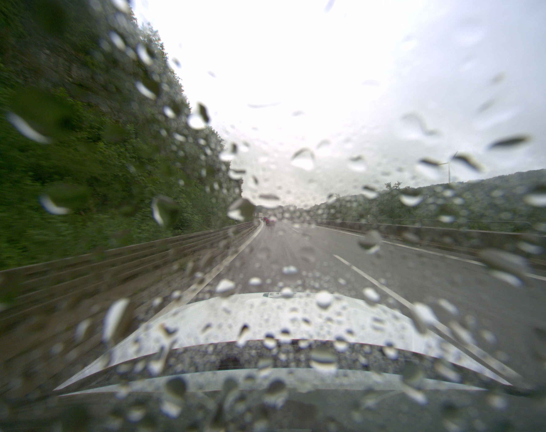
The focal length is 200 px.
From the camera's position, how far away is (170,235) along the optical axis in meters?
6.69

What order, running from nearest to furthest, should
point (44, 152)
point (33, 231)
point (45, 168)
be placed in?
point (33, 231) < point (44, 152) < point (45, 168)

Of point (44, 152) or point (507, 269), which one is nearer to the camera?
point (44, 152)

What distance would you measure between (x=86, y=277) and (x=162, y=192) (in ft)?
16.5

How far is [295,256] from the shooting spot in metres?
7.78

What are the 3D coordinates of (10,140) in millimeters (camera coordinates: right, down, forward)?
(-4890, -1349, 3750)

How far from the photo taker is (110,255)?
397 cm

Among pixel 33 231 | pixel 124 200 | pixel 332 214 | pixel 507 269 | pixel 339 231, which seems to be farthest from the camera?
pixel 332 214

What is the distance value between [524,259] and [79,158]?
513 inches

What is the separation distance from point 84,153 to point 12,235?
3.44 meters

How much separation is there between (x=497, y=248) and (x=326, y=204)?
47623mm

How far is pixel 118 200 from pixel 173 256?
364 centimetres

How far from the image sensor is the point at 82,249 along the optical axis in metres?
4.29

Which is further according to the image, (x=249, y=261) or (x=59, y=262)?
(x=249, y=261)

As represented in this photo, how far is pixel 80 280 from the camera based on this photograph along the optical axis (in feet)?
12.8

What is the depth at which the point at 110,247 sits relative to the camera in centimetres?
439

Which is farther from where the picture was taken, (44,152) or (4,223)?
(44,152)

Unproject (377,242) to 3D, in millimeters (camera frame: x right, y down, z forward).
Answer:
(5687, 1533, 11544)

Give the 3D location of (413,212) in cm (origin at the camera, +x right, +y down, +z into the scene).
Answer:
(2099, -31, 3143)

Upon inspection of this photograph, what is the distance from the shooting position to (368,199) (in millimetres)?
36683

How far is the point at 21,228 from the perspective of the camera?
361 centimetres

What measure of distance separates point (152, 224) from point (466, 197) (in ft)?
106

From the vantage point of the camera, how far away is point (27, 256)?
342 centimetres
